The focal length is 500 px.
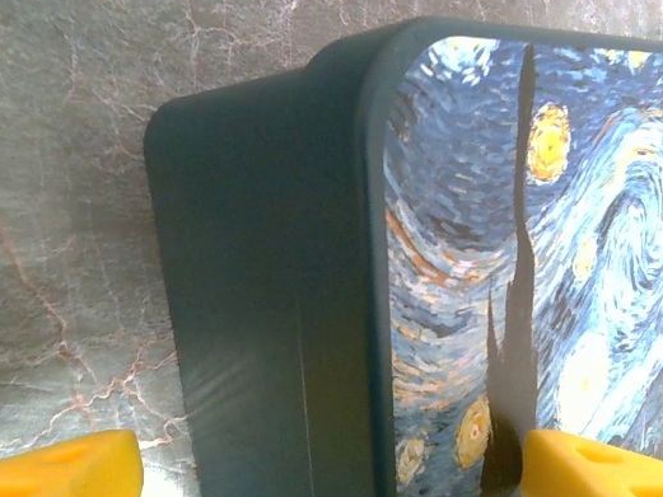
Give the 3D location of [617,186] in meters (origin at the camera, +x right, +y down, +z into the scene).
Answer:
(0.057, -0.012, 0.101)

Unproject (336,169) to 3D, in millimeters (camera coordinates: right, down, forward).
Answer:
(1, -10, 61)

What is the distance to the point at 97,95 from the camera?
0.105 meters

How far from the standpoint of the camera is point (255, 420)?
9.4 centimetres

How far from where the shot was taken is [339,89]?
5.9 cm

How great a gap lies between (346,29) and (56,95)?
0.269 ft

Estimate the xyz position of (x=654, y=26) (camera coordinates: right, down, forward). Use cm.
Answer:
(18.1, -12.5, 28.7)

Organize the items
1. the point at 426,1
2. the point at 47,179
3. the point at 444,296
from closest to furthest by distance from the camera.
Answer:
the point at 444,296 < the point at 47,179 < the point at 426,1

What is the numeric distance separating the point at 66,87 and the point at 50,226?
0.029 m

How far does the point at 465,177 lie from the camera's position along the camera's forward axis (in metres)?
0.069

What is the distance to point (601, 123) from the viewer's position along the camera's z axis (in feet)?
0.299

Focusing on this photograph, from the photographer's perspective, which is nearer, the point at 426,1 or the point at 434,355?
the point at 434,355

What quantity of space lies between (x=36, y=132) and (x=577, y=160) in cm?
10.2

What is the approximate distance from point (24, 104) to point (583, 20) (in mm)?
236

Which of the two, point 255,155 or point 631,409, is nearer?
point 255,155

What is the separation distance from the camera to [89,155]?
0.106m

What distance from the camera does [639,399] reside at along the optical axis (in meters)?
0.131

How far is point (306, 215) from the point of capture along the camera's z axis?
0.068m

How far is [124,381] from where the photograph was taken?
0.381 ft

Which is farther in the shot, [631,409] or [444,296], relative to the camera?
[631,409]

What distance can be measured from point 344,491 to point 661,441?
0.408 feet

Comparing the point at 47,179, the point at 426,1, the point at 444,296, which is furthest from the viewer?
the point at 426,1

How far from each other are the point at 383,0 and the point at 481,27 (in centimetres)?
9.9
